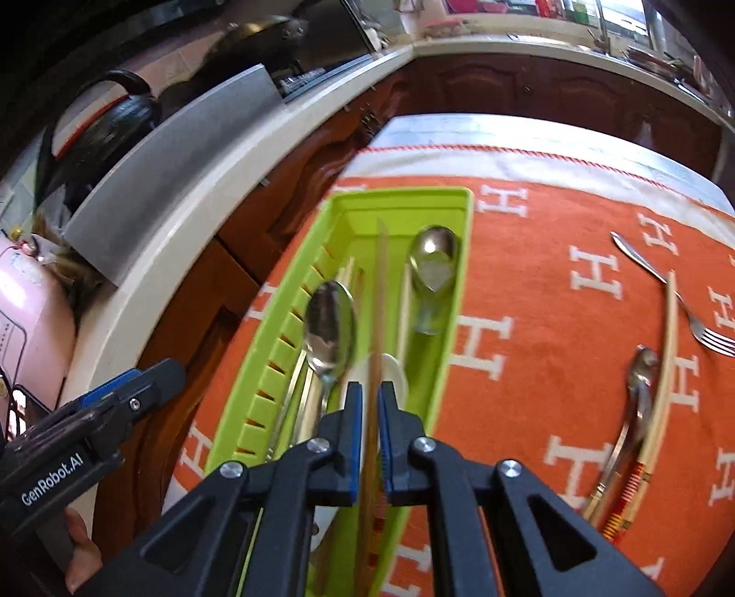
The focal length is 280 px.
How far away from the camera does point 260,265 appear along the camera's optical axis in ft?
1.088

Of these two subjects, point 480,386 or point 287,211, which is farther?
point 287,211

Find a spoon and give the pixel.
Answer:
[638,395]

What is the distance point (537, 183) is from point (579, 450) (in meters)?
0.246

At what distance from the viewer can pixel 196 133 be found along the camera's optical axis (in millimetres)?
228

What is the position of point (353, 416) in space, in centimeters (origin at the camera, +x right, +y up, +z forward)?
(-0.5, -3.5, 9.4)

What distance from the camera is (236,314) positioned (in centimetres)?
31.2

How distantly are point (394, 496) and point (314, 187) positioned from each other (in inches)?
16.51

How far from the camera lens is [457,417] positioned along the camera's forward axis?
15.1cm

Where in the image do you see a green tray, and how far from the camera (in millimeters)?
(399, 197), 206 millimeters

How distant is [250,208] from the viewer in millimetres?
293

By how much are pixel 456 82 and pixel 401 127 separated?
0.506 meters

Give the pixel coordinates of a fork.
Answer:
(707, 335)

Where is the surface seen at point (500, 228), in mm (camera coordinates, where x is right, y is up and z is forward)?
(112, 75, 211)

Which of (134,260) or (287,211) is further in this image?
(287,211)

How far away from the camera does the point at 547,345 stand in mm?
153

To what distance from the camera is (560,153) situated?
246 mm

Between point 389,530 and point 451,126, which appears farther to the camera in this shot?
point 451,126

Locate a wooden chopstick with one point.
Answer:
(380, 294)

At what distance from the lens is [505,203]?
22.4 centimetres

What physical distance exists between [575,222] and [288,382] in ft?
0.896
